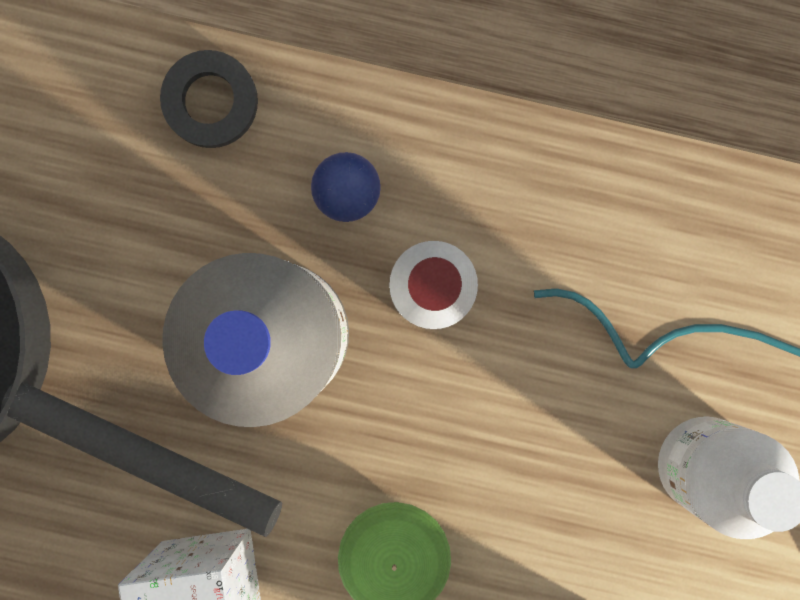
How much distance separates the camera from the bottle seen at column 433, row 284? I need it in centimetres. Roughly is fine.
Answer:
107 cm, roughly.
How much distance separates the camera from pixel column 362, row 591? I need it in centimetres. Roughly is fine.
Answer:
115 cm, roughly.
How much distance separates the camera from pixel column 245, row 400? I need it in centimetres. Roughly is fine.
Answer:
94 cm, roughly.
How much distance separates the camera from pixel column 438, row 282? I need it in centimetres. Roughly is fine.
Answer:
107 cm, roughly.
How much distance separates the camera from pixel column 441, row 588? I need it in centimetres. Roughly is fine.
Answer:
116 cm, roughly.
